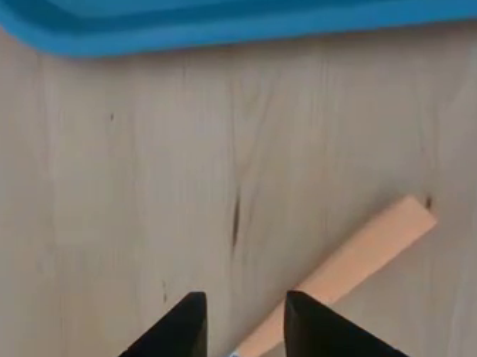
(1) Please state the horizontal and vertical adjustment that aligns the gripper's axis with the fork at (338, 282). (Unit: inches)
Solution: Right: 2.2 inches; down: 1.6 inches.
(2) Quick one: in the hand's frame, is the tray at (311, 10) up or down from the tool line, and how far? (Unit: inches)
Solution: Up: 3.1 inches.
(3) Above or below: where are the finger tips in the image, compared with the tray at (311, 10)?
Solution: Below.
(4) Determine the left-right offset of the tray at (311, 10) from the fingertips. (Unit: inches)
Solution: Right: 1.4 inches.
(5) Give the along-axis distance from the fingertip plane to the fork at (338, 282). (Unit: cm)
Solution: 10.2 centimeters.
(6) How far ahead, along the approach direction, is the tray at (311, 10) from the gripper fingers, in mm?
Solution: 111 millimeters.
